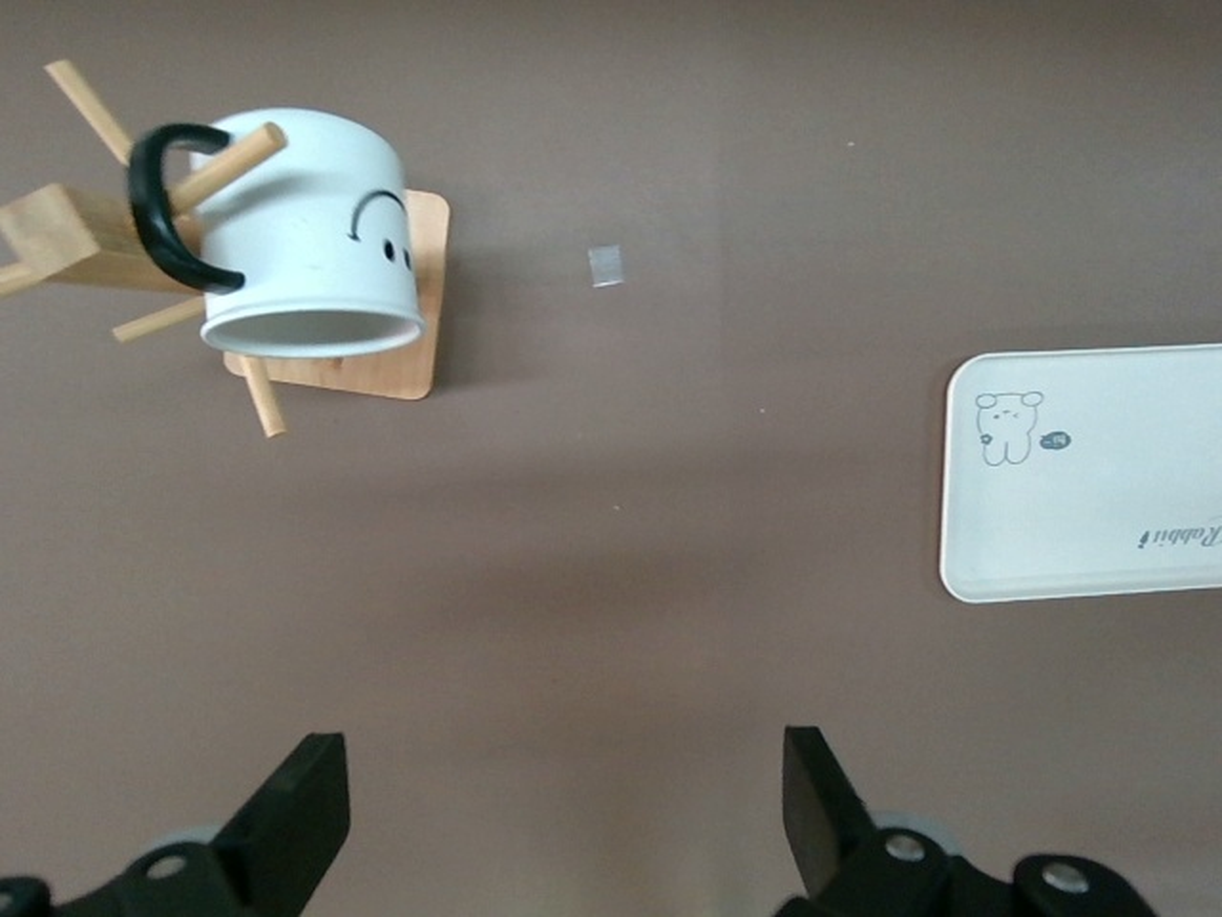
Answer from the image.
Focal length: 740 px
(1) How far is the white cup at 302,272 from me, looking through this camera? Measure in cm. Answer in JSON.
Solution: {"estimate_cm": 29.4}
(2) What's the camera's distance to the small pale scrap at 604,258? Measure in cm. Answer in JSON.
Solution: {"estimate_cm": 58.7}
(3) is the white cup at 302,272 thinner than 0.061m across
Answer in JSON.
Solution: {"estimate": false}
